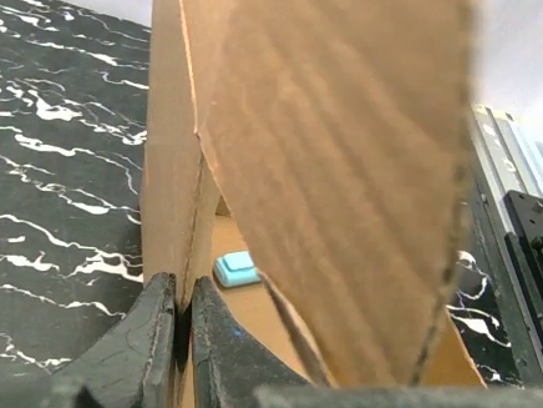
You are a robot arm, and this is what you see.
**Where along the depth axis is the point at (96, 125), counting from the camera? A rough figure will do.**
roughly 48cm

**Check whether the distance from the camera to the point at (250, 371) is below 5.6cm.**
no

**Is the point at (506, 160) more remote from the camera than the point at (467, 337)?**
yes

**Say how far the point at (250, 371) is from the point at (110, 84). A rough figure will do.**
roughly 51cm

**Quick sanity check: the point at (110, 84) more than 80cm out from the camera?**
no

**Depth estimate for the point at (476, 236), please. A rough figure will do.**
roughly 54cm

